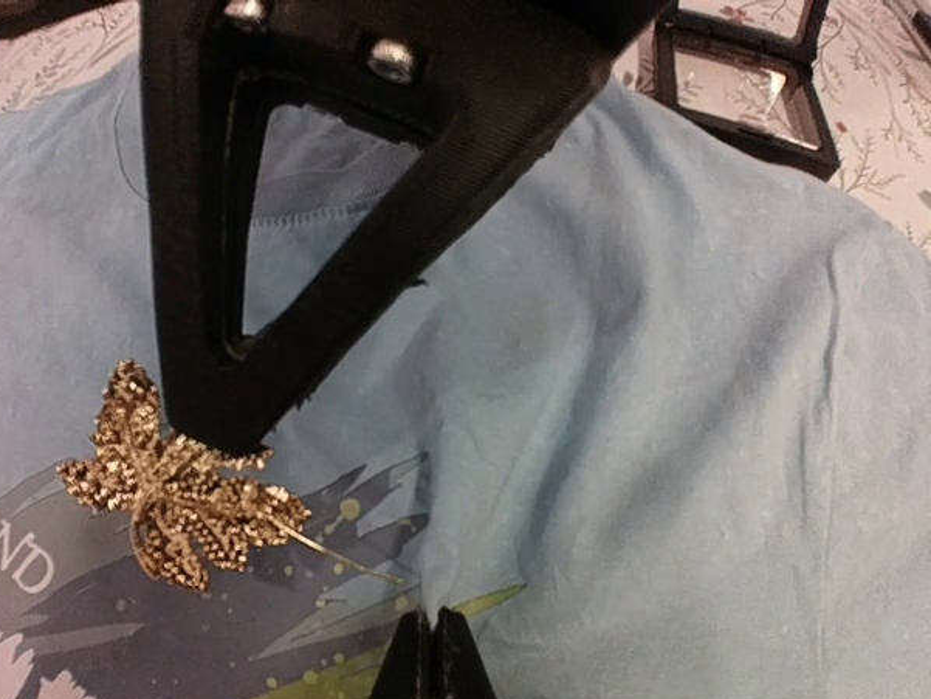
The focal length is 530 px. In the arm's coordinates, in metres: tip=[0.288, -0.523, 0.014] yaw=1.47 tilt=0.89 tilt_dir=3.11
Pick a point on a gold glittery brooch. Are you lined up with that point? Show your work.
Gold glittery brooch: pixel (199, 515)
Where the gripper would land if lowered straight down: (436, 630)
Error right in the picture ~ -0.038 m
Error up in the picture ~ 0.018 m
Picture right, in the arm's axes = (cos(yaw), sin(yaw)) = (cos(1.47), sin(1.47)) = (0.101, 0.995)
Picture up, in the arm's axes = (-sin(yaw), cos(yaw)) = (-0.995, 0.101)
Move = error right * picture right + error up * picture up = -0.038 * (0.101, 0.995) + 0.018 * (-0.995, 0.101) = (-0.022, -0.036) m
Target = tip + move = (0.288, -0.523) + (-0.022, -0.036) = (0.266, -0.559) m
Length of the move = sqrt((-0.022)**2 + (-0.036)**2) = 0.042 m
Lined up (within 0.02 m)? 0.042 >= 0.02, so no
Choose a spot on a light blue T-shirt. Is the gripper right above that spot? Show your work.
Light blue T-shirt: pixel (632, 440)
Where the gripper would land if lowered straight down: (436, 630)
Error right in the picture ~ 0.045 m
Error up in the picture ~ 0.040 m
Picture right, in the arm's axes = (cos(yaw), sin(yaw)) = (cos(1.47), sin(1.47)) = (0.101, 0.995)
Picture up, in the arm's axes = (-sin(yaw), cos(yaw)) = (-0.995, 0.101)
Move = error right * picture right + error up * picture up = 0.045 * (0.101, 0.995) + 0.040 * (-0.995, 0.101) = (-0.035, 0.049) m
Target = tip + move = (0.288, -0.523) + (-0.035, 0.049) = (0.253, -0.474) m
Length of the move = sqrt((-0.035)**2 + 0.049**2) = 0.060 m
Lined up (within 0.02 m)? 0.060 >= 0.02, so no
